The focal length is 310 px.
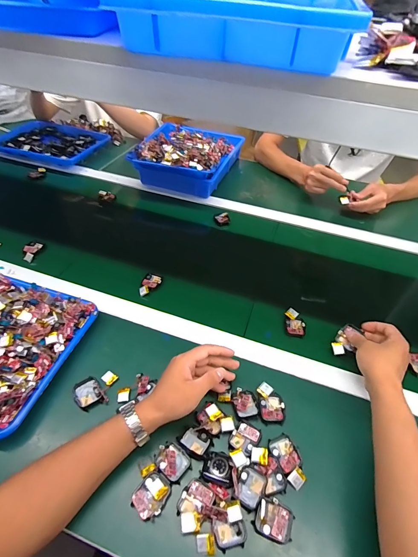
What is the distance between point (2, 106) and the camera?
1.104 m

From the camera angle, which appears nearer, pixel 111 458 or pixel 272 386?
pixel 111 458

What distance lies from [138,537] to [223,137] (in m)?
1.028

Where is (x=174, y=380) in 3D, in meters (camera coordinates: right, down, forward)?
(-0.046, 0.137, 0.415)

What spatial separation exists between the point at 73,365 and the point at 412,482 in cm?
47.3

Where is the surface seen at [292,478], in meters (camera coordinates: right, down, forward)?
(0.110, 0.264, 0.406)

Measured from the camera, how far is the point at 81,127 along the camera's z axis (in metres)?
1.090

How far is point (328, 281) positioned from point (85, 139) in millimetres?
970

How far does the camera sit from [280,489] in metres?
0.396

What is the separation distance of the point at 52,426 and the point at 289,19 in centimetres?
54.6

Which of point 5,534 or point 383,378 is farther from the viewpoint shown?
point 383,378

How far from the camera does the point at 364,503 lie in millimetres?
381

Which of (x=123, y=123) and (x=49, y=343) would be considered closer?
(x=49, y=343)

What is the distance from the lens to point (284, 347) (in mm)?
560

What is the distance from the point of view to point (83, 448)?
14.60 inches

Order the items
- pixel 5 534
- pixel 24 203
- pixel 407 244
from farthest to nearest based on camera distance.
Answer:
pixel 24 203 → pixel 407 244 → pixel 5 534

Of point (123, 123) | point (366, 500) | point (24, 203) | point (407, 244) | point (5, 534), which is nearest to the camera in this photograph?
point (5, 534)

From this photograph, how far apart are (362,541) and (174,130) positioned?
1041mm

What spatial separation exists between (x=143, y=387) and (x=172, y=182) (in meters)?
0.581

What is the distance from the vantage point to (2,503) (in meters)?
0.329

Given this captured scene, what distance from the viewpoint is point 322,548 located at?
363mm

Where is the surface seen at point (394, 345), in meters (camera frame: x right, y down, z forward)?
(0.282, 0.102, 0.468)

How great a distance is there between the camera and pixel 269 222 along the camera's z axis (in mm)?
804
